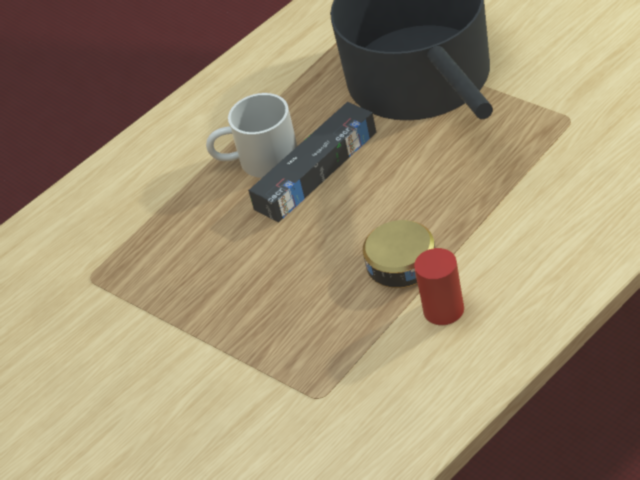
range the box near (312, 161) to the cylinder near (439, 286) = 0.30 m.
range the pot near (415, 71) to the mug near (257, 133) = 0.21 m.
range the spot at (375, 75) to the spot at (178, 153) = 0.29 m.
